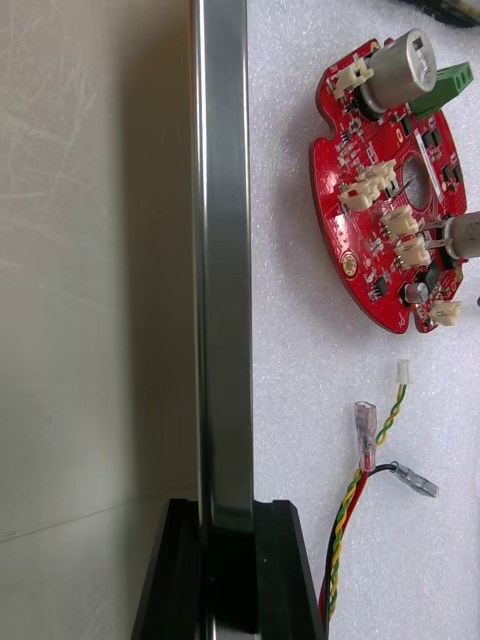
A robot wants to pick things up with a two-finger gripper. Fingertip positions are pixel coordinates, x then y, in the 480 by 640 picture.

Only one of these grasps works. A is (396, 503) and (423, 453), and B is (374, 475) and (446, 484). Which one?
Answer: A

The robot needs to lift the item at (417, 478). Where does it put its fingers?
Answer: [[396, 509], [422, 449]]

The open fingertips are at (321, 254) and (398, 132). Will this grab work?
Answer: No

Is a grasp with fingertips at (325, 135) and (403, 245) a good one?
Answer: No

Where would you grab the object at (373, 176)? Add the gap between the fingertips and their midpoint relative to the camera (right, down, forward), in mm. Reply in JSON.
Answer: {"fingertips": [[332, 224], [388, 153]], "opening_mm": 43, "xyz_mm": [47, -48, 141]}

